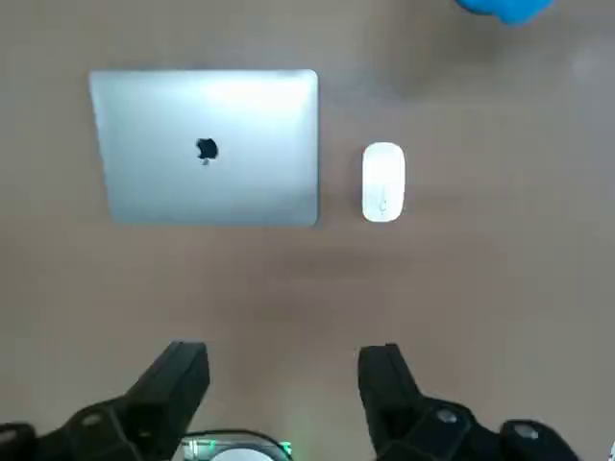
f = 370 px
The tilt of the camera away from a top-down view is 16 degrees.
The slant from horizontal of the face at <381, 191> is 1 degree.
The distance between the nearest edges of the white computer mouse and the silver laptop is 6.2 cm.
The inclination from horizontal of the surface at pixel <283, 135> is 0 degrees.
